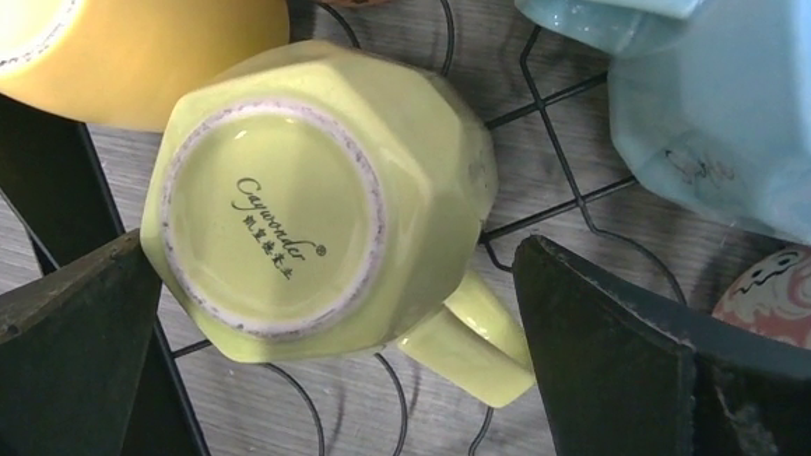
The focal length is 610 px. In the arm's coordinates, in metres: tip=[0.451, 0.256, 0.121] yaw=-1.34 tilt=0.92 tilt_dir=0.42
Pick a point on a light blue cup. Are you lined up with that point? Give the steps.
Light blue cup: pixel (772, 35)
Going straight down, the gripper lands at: (335, 248)
Error right in the picture ≈ 0.085 m
Error up in the picture ≈ 0.041 m
Picture right, in the arm's axes = (cos(yaw), sin(yaw)) = (cos(-1.34), sin(-1.34)) = (0.229, -0.973)
Picture up, in the arm's axes = (-sin(yaw), cos(yaw)) = (0.973, 0.229)
Move = error right × picture right + error up × picture up = 0.085 × (0.229, -0.973) + 0.041 × (0.973, 0.229) = (0.059, -0.073) m
Goal = tip + move = (0.451, 0.256) + (0.059, -0.073) = (0.510, 0.183) m
Length of the move = √(0.059² + (-0.073)²) = 0.094 m
Lined up (within 0.02 m)? 0.094 ≥ 0.02, so no
